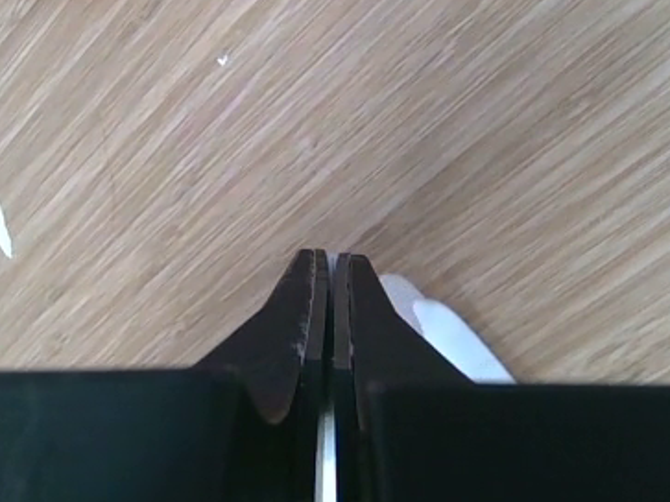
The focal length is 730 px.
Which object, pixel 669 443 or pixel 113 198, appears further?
pixel 113 198

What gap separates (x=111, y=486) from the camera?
33 millimetres

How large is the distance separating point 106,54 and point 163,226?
61 millimetres

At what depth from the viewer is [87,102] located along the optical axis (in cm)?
24.3

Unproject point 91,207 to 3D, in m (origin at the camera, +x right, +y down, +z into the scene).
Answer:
(-0.084, -0.015, 0.249)

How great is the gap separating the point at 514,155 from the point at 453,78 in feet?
0.086

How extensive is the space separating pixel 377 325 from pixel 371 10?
0.121m

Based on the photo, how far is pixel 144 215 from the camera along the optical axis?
24.0cm

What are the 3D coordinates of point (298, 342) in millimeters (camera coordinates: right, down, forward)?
(-5, 12, 96)

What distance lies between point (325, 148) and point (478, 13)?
5.7cm

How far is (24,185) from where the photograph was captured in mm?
261

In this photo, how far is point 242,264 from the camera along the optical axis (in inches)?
8.94

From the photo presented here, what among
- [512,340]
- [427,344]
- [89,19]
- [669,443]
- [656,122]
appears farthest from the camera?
[89,19]

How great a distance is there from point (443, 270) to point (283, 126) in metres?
0.063

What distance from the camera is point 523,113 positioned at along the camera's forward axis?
0.184 metres

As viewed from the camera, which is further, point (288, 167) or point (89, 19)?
point (89, 19)

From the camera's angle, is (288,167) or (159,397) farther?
(288,167)

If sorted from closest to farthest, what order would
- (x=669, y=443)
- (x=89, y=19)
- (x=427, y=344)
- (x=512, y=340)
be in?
1. (x=669, y=443)
2. (x=427, y=344)
3. (x=512, y=340)
4. (x=89, y=19)

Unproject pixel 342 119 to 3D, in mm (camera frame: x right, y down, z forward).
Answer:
(2, -38, 205)

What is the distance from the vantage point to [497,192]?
190mm

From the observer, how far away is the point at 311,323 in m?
0.103

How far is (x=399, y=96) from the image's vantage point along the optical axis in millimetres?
197

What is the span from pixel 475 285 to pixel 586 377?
3.6cm
